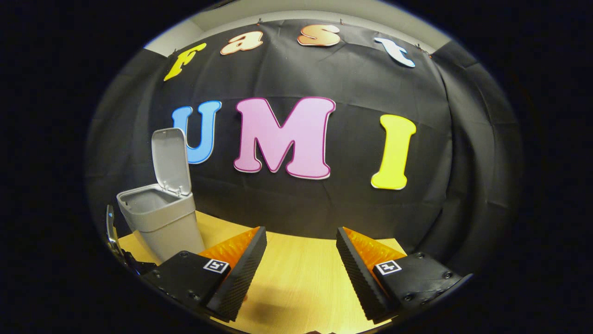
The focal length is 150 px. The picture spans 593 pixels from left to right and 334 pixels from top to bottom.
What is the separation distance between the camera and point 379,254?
0.083 m

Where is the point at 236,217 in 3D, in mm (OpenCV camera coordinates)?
(-303, 248, 635)

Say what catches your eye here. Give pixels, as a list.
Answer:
- bin [160, 218]

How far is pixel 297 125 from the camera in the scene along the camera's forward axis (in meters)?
0.480

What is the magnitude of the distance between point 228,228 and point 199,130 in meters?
0.535

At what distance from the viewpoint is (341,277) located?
364 mm

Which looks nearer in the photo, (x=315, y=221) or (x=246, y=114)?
(x=246, y=114)

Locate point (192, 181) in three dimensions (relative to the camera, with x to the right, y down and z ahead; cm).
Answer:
(-53.3, 5.3, 58.7)

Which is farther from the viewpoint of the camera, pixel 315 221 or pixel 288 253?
pixel 315 221

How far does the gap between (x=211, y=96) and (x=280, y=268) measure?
2.707 ft

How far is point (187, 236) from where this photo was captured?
0.265 meters

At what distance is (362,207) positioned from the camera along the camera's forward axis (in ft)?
1.756

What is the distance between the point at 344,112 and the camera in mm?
459

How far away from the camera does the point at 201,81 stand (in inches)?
17.75

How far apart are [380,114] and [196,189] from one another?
89.3 centimetres

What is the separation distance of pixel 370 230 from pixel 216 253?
2.165 feet

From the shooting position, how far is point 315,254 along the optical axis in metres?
0.503
